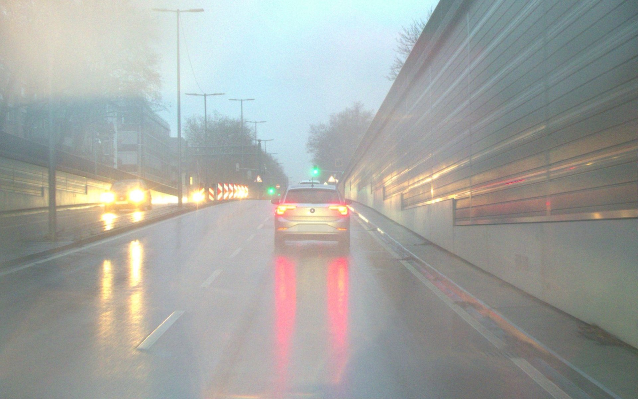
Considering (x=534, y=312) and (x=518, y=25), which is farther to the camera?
(x=518, y=25)

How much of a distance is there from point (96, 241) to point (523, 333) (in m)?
16.1

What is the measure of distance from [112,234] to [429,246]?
8.37 meters

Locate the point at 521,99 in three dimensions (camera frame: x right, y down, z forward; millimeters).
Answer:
(2666, -1242, 14798)

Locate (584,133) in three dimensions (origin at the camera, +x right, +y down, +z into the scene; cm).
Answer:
(266, -61, 1129)

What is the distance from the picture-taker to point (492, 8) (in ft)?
56.2

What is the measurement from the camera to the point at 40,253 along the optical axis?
70.6 ft

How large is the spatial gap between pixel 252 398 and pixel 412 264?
13.4 metres

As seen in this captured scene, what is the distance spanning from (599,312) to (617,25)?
259cm

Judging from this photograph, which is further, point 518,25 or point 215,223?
point 215,223

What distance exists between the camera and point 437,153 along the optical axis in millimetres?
25412

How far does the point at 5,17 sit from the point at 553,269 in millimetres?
52255

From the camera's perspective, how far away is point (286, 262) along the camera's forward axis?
24318 millimetres

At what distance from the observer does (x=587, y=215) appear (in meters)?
11.3

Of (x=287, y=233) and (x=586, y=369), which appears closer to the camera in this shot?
(x=586, y=369)

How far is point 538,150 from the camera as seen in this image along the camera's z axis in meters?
13.8

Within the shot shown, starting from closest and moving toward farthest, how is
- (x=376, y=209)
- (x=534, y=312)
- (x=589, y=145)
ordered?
(x=589, y=145), (x=534, y=312), (x=376, y=209)

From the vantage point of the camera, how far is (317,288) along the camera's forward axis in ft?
79.9

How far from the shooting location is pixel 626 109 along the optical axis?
990 centimetres

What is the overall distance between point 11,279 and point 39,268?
1.82 meters

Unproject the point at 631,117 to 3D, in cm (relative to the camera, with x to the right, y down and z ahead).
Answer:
(268, -66, 969)

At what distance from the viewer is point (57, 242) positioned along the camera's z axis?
24924mm

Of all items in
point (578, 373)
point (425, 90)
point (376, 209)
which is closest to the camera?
point (578, 373)
